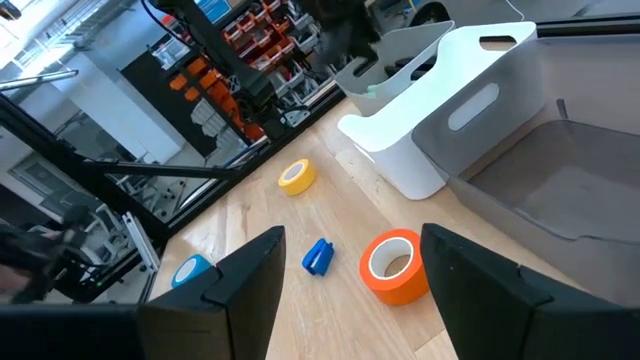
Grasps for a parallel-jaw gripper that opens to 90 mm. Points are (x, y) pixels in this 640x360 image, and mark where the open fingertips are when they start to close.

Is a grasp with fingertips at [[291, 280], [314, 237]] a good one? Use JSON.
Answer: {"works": false, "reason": "misses"}

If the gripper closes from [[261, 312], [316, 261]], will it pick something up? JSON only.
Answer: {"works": false, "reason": "finger_hits_object"}

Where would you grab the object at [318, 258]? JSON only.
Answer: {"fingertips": [[306, 282], [329, 237]]}

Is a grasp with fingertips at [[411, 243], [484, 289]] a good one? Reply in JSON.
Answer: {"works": false, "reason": "finger_hits_object"}

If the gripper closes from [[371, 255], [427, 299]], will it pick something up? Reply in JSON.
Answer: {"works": true}

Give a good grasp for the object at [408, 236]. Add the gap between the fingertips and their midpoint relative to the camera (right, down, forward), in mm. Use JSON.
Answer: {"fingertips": [[363, 298], [435, 238]], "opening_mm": 83, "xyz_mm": [69, 77, 286]}

